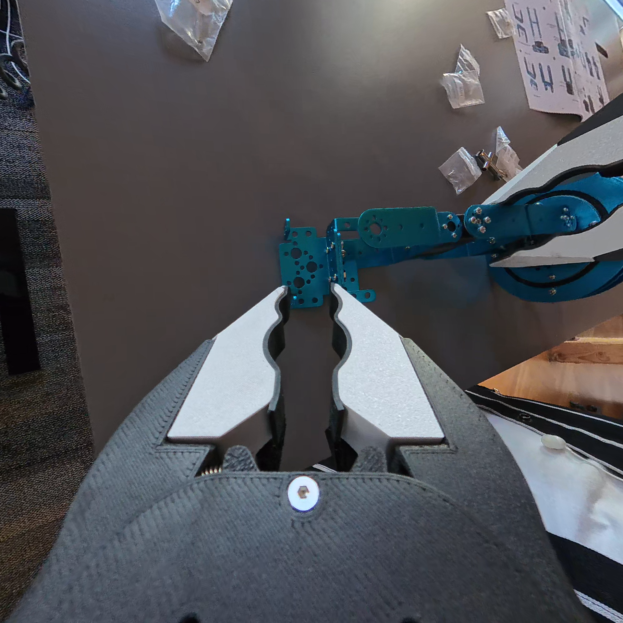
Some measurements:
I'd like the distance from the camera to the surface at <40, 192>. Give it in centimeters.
I'd estimate 93.9 centimeters.
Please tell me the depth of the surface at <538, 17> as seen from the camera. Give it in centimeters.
44.0 centimeters, roughly.
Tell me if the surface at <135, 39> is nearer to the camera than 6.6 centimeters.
Nope.
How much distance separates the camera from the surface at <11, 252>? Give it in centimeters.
About 88.5 centimeters.
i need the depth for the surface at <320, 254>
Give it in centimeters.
19.3 centimeters, roughly.
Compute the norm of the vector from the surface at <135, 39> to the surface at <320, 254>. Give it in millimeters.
Best guess: 174 millimeters.
